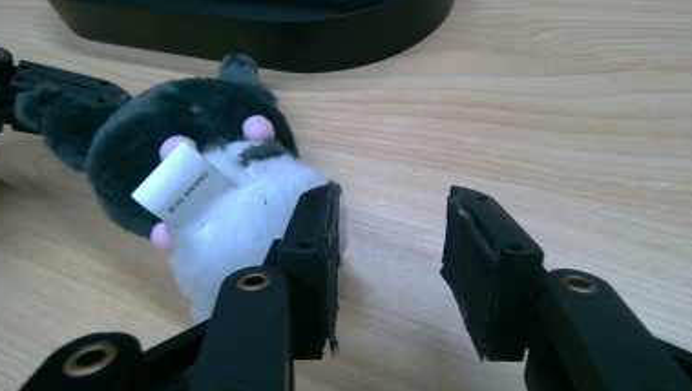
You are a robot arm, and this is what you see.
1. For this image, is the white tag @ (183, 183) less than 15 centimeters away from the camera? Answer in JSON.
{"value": true}
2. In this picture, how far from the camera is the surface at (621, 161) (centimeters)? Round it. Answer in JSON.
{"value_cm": 15}
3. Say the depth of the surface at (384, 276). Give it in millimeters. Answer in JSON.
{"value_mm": 140}
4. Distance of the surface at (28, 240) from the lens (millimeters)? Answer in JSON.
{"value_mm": 176}
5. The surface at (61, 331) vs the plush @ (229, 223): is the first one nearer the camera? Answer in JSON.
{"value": false}
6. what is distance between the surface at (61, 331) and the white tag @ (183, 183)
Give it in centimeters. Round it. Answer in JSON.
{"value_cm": 10}
